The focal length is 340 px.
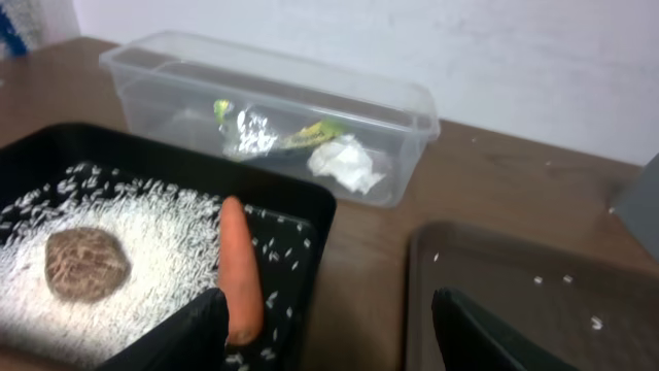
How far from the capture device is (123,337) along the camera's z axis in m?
0.207

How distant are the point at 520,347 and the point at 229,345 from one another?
0.199 m

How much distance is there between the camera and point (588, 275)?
12.99 inches

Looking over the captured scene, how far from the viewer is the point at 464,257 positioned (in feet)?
1.051

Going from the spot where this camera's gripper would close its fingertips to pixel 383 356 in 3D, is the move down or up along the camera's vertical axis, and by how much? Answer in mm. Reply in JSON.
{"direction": "down", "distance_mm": 85}

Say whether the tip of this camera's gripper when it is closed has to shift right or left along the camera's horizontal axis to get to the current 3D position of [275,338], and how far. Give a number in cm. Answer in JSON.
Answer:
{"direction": "left", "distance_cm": 3.7}

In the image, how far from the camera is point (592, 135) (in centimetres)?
55.6

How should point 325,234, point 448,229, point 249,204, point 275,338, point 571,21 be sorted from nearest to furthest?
point 275,338, point 325,234, point 249,204, point 448,229, point 571,21

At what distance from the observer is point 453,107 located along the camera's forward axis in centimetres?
56.7

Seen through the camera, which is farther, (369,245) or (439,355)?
(369,245)

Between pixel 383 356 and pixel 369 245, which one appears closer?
pixel 383 356

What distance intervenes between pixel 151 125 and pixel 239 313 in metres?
0.239

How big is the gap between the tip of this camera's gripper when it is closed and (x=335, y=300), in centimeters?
17.4

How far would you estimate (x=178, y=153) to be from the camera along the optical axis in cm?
30.8

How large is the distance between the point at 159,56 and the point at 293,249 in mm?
277

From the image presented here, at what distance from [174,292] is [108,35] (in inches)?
22.70

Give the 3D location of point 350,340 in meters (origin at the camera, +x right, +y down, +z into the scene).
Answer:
(0.013, 0.109, 0.237)

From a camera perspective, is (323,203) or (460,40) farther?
(460,40)

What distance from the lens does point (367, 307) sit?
0.261 m

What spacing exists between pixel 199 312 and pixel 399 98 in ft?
1.225

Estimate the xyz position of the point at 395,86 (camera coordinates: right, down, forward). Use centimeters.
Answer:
(7.7, -12.0, 40.2)

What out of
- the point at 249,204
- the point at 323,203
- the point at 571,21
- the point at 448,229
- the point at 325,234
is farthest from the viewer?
the point at 571,21

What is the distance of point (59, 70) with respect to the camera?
1.586 ft

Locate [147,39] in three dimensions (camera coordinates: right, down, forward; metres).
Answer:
(-0.201, -0.160, 0.361)

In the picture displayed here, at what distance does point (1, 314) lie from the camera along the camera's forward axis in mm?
204

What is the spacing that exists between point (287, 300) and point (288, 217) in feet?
0.290

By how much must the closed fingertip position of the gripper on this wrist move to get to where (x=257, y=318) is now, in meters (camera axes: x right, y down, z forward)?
(-0.045, 0.049, 0.113)
